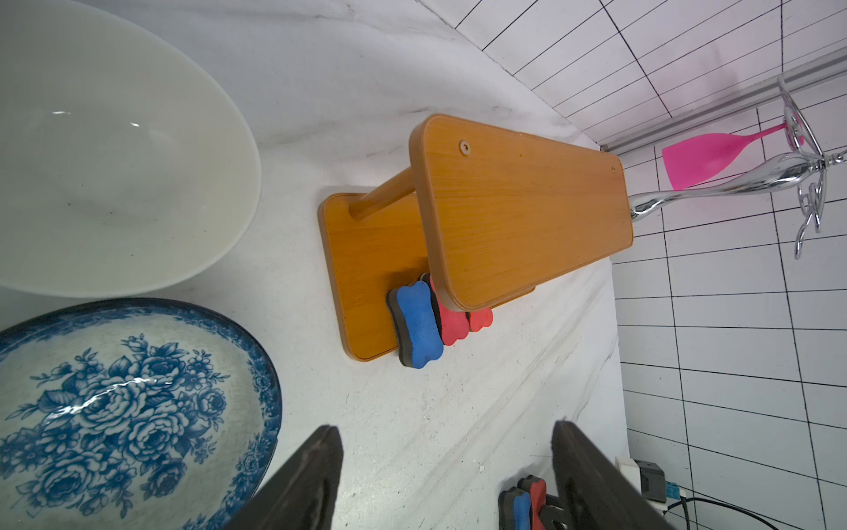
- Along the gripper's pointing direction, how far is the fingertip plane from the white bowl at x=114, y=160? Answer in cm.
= 11.4
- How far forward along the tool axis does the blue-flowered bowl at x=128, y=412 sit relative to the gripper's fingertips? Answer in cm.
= 4.5
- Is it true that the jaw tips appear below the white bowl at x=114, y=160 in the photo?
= yes
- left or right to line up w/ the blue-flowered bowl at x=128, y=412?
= left
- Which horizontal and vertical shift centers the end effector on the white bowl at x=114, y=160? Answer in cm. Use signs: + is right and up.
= (-18.3, 6.2)
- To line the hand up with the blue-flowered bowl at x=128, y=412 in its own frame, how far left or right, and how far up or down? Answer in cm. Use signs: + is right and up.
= (-16.3, -4.7)
